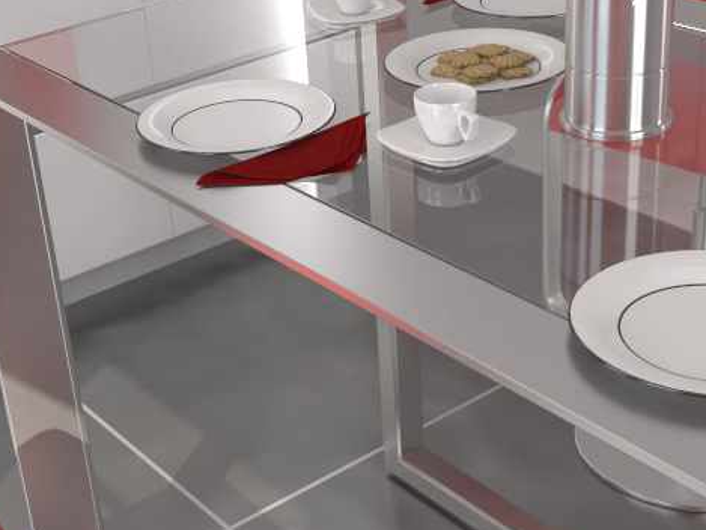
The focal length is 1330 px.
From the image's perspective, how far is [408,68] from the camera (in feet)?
5.07

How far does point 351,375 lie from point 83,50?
4.23ft

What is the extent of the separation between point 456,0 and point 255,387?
4.20ft

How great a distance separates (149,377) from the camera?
2.87 meters

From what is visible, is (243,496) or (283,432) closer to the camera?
(243,496)

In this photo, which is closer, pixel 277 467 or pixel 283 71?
pixel 283 71

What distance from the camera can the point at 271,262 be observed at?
3.32 metres

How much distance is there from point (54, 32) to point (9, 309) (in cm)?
40

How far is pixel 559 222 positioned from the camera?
119cm

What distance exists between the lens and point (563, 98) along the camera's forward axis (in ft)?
4.76

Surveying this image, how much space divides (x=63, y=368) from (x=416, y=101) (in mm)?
836

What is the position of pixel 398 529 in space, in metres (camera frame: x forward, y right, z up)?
(2.38, 0.08, -0.47)

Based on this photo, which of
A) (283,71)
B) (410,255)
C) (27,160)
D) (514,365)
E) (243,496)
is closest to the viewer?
(514,365)

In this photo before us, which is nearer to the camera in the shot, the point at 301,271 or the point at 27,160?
the point at 301,271

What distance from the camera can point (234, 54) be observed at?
1.65 metres

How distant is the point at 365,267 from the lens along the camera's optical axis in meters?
1.14

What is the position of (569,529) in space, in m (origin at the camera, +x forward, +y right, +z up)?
(2.36, 0.38, -0.46)

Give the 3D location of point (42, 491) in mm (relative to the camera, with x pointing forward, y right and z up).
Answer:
(2016, -474, -346)

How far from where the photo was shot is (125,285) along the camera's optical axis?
10.7ft

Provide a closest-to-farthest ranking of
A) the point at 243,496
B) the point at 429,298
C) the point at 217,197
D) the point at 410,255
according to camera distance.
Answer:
the point at 429,298, the point at 410,255, the point at 217,197, the point at 243,496

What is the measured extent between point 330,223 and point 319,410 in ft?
5.09

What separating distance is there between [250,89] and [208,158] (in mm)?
173

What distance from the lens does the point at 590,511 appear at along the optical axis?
7.89 feet
